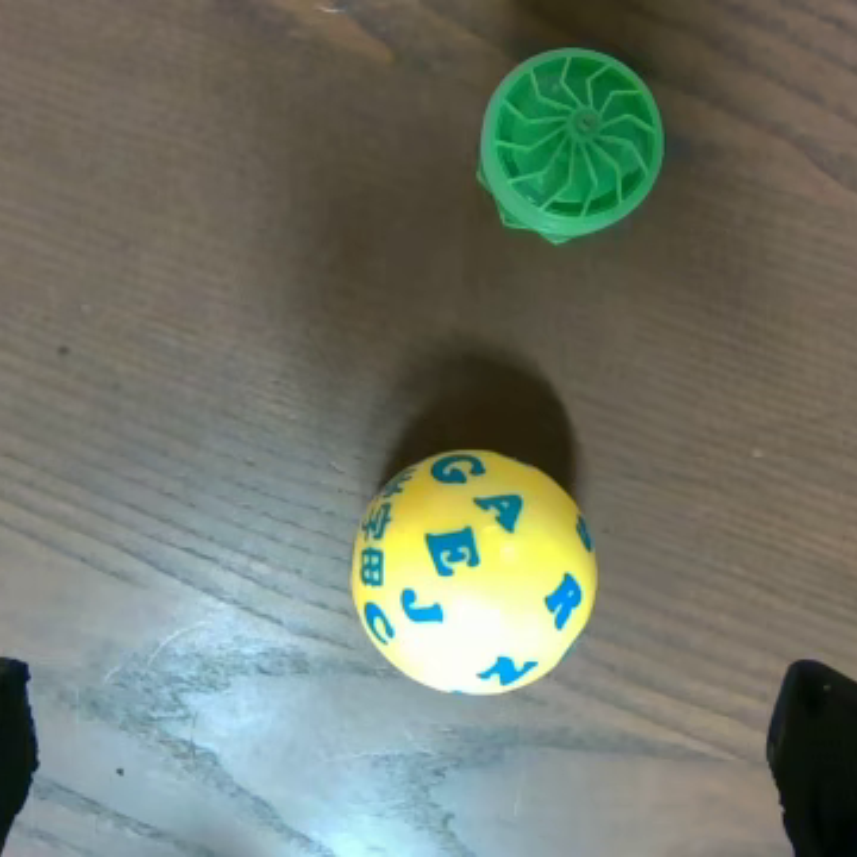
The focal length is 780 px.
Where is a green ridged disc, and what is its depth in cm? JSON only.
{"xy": [570, 144], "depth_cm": 21.7}
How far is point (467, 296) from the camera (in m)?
0.24
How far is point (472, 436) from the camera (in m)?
0.24
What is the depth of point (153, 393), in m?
0.24
